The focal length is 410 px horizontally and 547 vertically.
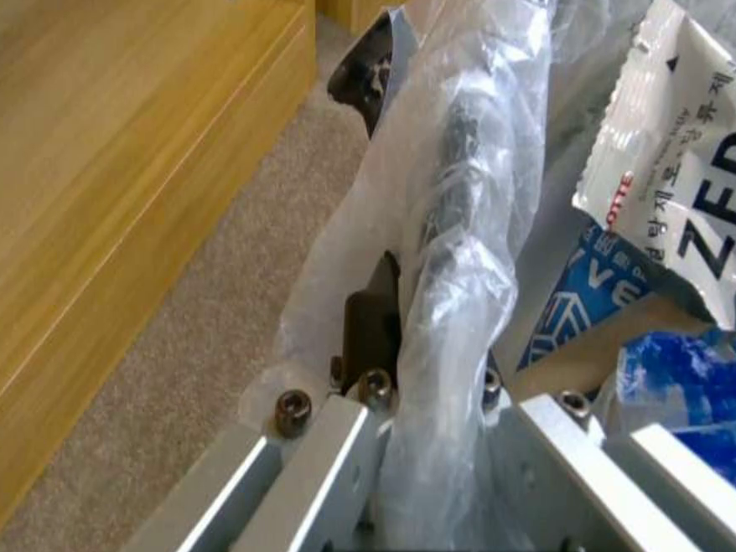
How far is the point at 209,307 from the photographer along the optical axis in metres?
0.389

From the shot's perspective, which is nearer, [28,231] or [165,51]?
[28,231]

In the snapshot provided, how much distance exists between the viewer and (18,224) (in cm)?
30.7

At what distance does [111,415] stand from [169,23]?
280mm

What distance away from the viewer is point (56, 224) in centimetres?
31.1

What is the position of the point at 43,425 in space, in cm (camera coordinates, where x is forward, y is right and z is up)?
(30.8, -25.2, -8.7)

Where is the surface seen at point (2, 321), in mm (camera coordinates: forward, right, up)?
(280, -258, -24)

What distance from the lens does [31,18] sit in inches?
15.13

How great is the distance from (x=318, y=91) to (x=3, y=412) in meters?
0.381

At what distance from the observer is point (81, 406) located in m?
0.337

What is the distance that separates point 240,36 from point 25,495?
1.151 ft

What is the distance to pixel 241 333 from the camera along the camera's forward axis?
38.3 cm

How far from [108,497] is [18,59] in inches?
11.99

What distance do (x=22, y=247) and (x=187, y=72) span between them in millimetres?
173

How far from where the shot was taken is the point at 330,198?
447 millimetres

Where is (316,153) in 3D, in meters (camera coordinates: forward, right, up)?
(0.467, -0.059, 0.104)

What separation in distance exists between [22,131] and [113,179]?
3.50 inches

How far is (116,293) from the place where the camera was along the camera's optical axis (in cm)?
33.2

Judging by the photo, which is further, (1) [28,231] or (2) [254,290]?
(2) [254,290]

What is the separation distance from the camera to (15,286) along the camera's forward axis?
28.9 cm

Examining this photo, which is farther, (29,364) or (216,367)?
(216,367)
